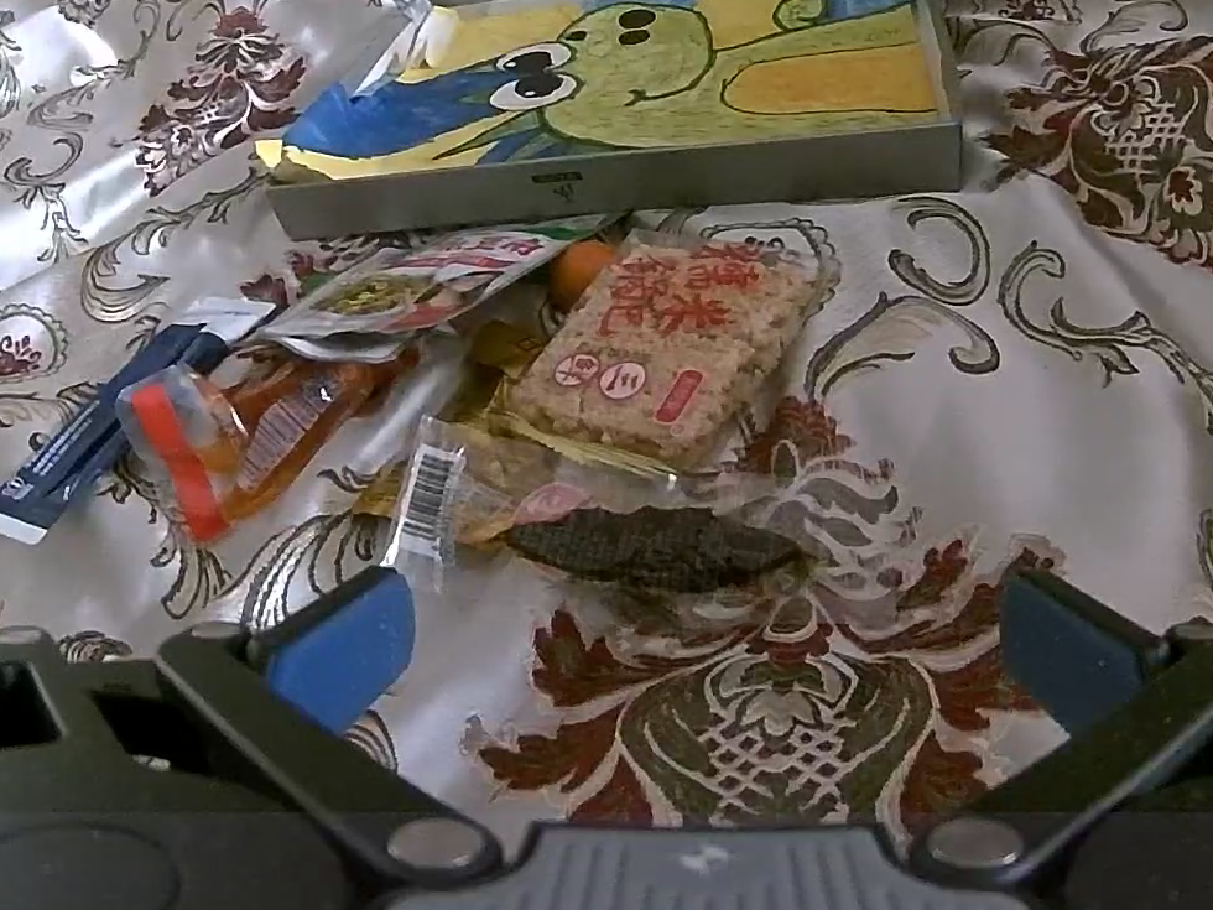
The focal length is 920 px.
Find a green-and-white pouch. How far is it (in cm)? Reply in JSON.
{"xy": [425, 282], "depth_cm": 35.5}
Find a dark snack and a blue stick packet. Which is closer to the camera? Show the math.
Dark snack: at (647, 549), depth ≈ 26.4 cm
Blue stick packet: at (78, 443), depth ≈ 31.1 cm
Depths: 26.4 < 31.1
Closer to the camera: dark snack
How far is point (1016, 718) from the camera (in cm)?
19.9
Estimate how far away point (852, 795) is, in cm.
19.6
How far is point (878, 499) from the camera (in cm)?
28.1
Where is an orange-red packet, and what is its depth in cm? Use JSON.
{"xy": [251, 437], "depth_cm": 32.1}
